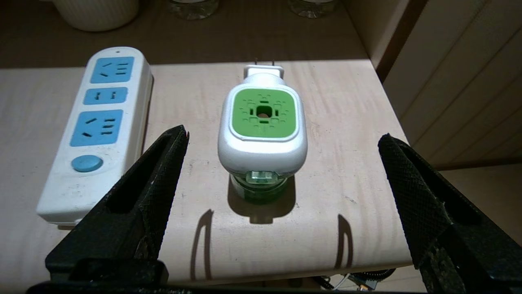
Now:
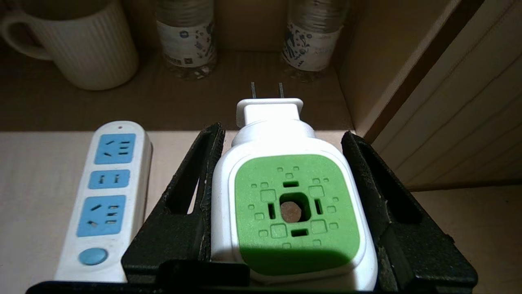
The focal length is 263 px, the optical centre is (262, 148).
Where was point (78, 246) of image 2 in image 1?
[71, 154]
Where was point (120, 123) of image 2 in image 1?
[118, 49]
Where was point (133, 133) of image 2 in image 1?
[131, 56]
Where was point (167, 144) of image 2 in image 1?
[168, 75]
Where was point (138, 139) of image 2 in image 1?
[136, 62]
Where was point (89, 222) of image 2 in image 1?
[84, 133]
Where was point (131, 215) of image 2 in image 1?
[128, 127]
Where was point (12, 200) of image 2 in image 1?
[9, 128]
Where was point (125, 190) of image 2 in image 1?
[122, 105]
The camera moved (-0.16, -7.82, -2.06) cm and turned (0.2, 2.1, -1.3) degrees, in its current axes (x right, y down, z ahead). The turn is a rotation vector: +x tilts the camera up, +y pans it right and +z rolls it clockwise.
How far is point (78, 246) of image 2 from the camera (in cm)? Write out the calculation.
In image 1: (71, 154)
Lens distortion: small
With the camera's turn undone = (71, 154) rotated by (-0.2, -2.1, 1.3) degrees = (56, 151)
Disparity in y = 151 - 246 = -95 px
Pixels from centre = 151 - 148 = 3 px
Depth = (focal length * move down - pixels from centre * move ahead) / disparity = (263 * (-7.82) - 3 * (-2.06)) / (-95) = (-2056.66 - (-6.18)) / (-95) = -2050.48 / (-95) = 21.6 cm
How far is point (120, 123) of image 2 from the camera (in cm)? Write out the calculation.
In image 1: (118, 49)
Lens distortion: small
With the camera's turn undone = (118, 49) rotated by (-0.2, -2.1, 1.3) degrees = (108, 45)
Disparity in y = 45 - 123 = -78 px
Pixels from centre = 45 - 148 = -103 px
Depth = (focal length * move down - pixels from centre * move ahead) / disparity = (263 * (-7.82) - (-103) * (-2.06)) / (-78) = (-2056.66 - 212.18) / (-78) = -2268.84 / (-78) = 29.1 cm
